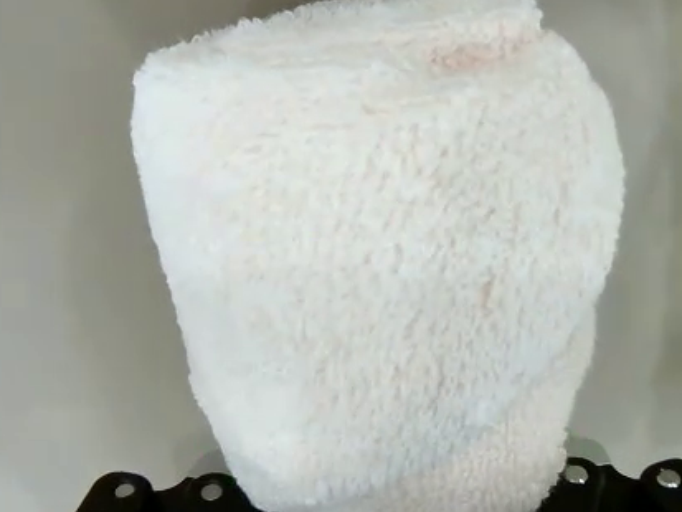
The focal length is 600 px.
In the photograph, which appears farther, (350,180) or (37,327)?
(37,327)

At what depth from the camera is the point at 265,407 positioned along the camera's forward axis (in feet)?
0.28

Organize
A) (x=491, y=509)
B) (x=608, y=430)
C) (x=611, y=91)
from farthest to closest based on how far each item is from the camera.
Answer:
(x=608, y=430)
(x=611, y=91)
(x=491, y=509)

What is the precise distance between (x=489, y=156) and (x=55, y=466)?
0.544 feet

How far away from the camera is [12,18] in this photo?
0.11 metres

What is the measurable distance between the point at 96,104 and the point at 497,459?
10.7 cm

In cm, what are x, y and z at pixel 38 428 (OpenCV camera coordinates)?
(-9.2, 5.2, 16.0)

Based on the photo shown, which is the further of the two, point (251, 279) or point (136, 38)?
point (136, 38)

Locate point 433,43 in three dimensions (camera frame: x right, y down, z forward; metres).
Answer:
(0.012, -0.027, 0.074)

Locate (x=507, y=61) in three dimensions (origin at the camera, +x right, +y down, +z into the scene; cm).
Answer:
(2.2, -2.6, 7.4)

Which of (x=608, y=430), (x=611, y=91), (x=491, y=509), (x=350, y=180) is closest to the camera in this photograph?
(x=350, y=180)

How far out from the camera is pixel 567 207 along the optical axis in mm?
77

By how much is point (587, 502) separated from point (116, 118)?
121 mm

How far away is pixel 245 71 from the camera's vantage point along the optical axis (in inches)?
2.89

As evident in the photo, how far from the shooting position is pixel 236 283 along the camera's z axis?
3.13 inches

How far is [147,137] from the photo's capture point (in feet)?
0.26

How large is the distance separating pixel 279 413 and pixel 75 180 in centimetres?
7.8

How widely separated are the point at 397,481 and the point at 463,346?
0.03 meters

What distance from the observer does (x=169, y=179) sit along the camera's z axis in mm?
79

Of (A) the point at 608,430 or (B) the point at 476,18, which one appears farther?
(A) the point at 608,430

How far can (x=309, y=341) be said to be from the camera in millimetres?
80

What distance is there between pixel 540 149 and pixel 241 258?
1.63 inches

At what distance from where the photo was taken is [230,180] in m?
0.07
